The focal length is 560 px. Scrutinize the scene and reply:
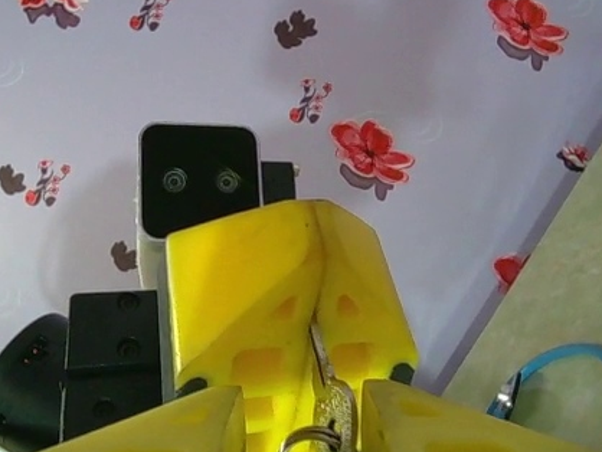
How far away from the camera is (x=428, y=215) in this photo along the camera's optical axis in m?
0.739

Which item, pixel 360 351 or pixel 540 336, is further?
pixel 540 336

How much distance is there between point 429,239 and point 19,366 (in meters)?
0.590

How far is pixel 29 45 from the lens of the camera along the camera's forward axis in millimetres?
713

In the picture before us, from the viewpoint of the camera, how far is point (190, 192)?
19.1cm

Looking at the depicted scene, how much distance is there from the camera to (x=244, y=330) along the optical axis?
10.1 centimetres

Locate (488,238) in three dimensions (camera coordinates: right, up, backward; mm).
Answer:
(247, -15, -742)

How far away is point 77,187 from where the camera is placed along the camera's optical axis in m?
0.715

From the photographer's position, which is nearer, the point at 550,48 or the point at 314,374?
the point at 314,374

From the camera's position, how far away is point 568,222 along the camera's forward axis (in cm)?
62.9

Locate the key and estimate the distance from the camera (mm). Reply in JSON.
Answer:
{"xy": [327, 408], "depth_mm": 102}

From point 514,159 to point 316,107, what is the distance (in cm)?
27.3

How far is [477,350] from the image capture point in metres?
0.648

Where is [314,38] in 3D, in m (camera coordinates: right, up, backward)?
(0.018, 0.251, -0.735)

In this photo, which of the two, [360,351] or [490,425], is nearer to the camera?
[490,425]

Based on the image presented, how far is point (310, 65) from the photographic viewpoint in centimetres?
73.5

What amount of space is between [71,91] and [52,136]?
0.207 ft

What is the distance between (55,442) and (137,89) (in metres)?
0.581
